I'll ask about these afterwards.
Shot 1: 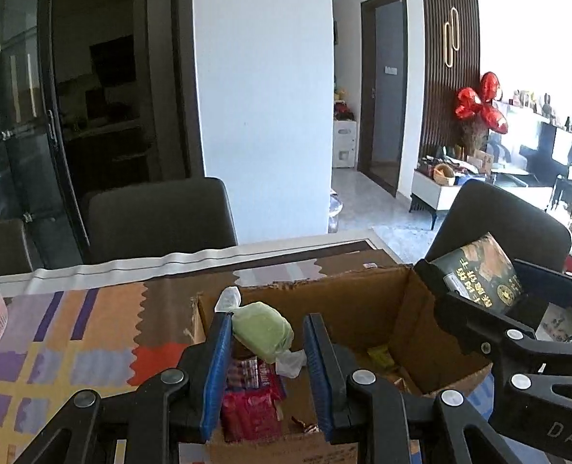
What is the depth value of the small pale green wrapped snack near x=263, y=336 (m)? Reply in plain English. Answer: The camera depth at the small pale green wrapped snack near x=263, y=336 is 0.112 metres.
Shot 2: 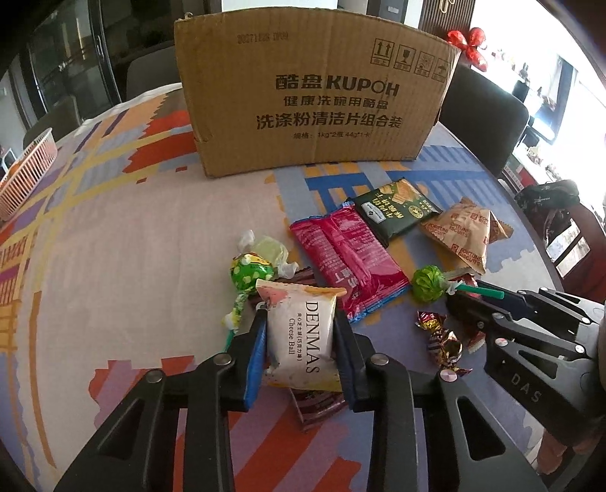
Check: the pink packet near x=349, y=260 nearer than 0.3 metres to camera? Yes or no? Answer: Yes
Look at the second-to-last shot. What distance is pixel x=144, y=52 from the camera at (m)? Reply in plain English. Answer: The distance between the lens and pixel x=144, y=52 is 1.138 metres.
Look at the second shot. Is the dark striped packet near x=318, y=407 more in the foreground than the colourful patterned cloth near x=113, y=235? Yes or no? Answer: Yes
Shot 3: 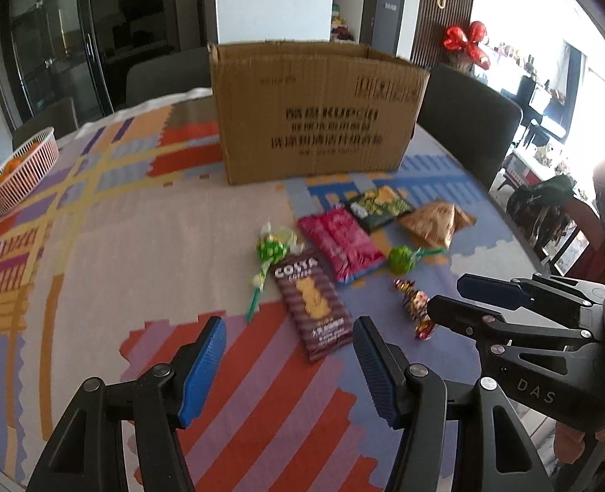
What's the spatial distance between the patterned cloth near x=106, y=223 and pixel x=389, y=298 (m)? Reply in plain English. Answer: The distance from the patterned cloth near x=106, y=223 to pixel x=389, y=298 is 0.325 metres.
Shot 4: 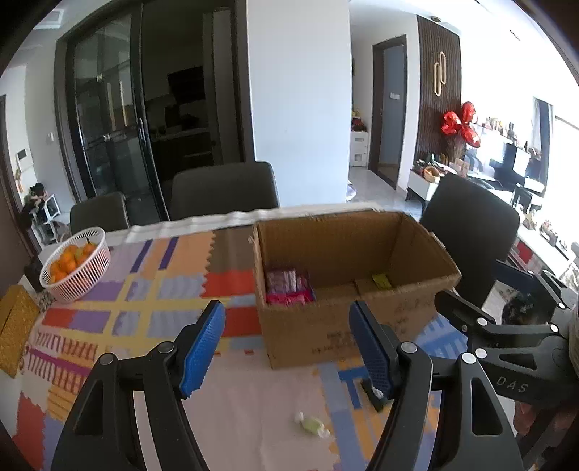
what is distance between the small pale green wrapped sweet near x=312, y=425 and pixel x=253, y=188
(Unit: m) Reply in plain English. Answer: The small pale green wrapped sweet near x=312, y=425 and pixel x=253, y=188 sit about 0.664 metres from each other.
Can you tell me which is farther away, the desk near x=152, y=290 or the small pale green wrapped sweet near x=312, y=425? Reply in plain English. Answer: Comparing the desk near x=152, y=290 with the small pale green wrapped sweet near x=312, y=425, the object at greater depth is the desk.
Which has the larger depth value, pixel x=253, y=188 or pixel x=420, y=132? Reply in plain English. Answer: When pixel x=253, y=188 and pixel x=420, y=132 are compared by camera distance, the farther is pixel x=420, y=132.
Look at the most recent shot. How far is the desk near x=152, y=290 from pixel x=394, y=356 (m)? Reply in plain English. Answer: Taking depth into account, the desk near x=152, y=290 and pixel x=394, y=356 are 0.452 metres apart.
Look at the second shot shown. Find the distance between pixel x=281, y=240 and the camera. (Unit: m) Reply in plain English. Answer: From the look of it, pixel x=281, y=240 is 0.167 metres from the camera.
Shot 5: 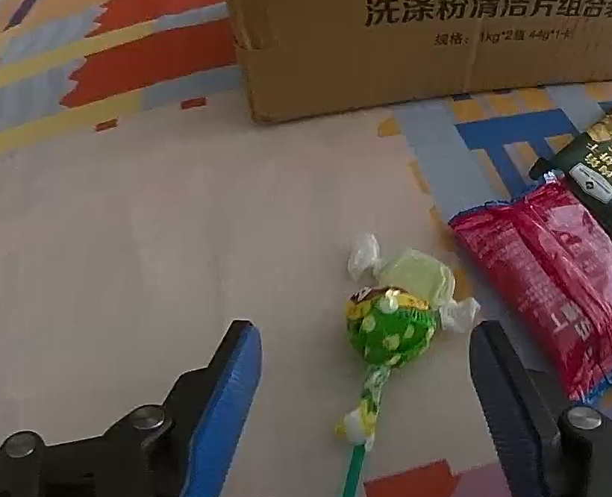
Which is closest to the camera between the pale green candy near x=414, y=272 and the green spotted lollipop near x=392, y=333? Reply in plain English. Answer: Checking the pale green candy near x=414, y=272 against the green spotted lollipop near x=392, y=333, the one with less depth is the green spotted lollipop.
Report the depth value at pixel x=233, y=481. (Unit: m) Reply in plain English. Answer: Seen from the camera, pixel x=233, y=481 lies at a depth of 0.125 metres.
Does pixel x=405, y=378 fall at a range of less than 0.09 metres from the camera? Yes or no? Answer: No
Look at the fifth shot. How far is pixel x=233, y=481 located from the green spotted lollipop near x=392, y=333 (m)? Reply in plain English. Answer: The estimated distance from the green spotted lollipop near x=392, y=333 to pixel x=233, y=481 is 0.066 metres.
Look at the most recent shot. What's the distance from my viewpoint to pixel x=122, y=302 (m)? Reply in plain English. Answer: Looking through the camera, pixel x=122, y=302 is about 0.163 metres away.
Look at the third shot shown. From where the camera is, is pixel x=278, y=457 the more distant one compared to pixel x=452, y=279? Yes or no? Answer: No
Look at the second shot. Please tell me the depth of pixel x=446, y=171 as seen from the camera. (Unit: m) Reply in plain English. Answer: From the look of it, pixel x=446, y=171 is 0.230 metres from the camera.
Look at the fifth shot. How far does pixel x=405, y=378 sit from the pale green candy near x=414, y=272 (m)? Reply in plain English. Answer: Pixel x=405, y=378 lies at a distance from the pale green candy near x=414, y=272 of about 0.034 metres.
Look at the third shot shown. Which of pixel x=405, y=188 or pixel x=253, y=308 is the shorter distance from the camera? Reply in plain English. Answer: Of the two, pixel x=405, y=188 and pixel x=253, y=308, the one nearest the camera is pixel x=253, y=308.
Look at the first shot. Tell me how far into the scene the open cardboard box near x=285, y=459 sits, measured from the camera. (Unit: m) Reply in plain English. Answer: The distance between the lens and the open cardboard box near x=285, y=459 is 0.162 metres.
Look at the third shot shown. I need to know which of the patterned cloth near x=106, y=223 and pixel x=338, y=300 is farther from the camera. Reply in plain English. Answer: Seen from the camera, of the patterned cloth near x=106, y=223 and pixel x=338, y=300 the further one is the patterned cloth near x=106, y=223.
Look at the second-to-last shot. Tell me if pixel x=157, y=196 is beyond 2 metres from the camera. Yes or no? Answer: No
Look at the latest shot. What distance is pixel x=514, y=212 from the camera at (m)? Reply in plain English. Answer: Looking through the camera, pixel x=514, y=212 is about 0.149 metres away.
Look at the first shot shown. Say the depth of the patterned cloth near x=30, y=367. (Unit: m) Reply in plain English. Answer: From where the picture was taken, the patterned cloth near x=30, y=367 is about 0.292 metres away.
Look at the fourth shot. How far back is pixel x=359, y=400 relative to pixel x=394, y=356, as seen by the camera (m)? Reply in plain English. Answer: From the viewpoint, pixel x=359, y=400 is farther than pixel x=394, y=356 by approximately 0.153 metres.
